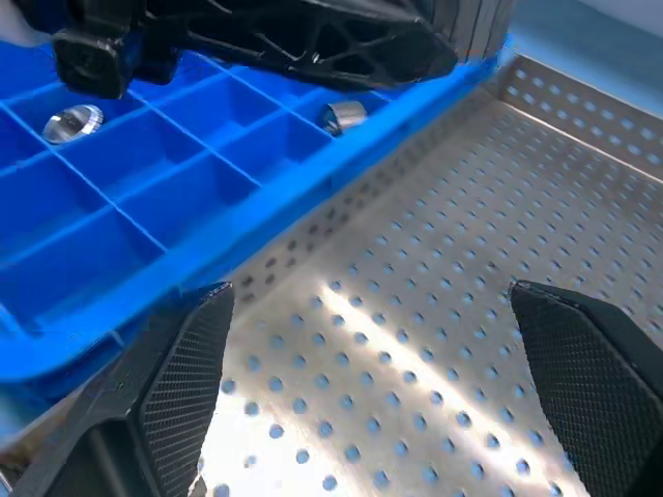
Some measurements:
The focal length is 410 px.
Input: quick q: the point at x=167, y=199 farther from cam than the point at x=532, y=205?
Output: no
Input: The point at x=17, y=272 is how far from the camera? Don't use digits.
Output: seventeen centimetres
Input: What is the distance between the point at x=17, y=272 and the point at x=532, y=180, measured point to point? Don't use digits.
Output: thirty-two centimetres
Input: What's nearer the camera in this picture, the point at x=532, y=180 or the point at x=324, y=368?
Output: the point at x=324, y=368
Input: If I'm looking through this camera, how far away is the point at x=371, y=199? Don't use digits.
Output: twenty-seven centimetres
